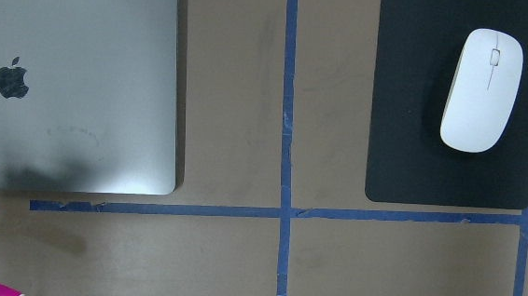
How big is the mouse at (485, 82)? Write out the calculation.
True size ≈ 11.3 cm
Edges: (465, 151), (501, 31)
Size in pixels = √((501 − 465)² + (151 − 31)²) = 125 px
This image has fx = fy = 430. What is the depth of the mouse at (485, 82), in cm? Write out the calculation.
Distance from the camera = focal length × true size ÷ size in pixels = 430 × 11.3 ÷ 125 = 38.9 cm
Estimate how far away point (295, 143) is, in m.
0.419
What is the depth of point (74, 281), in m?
0.433
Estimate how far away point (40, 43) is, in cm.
40.0
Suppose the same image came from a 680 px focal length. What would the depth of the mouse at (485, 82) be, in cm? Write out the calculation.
Distance from the camera = focal length × true size ÷ size in pixels = 680 × 11.3 ÷ 125 = 61.5 cm
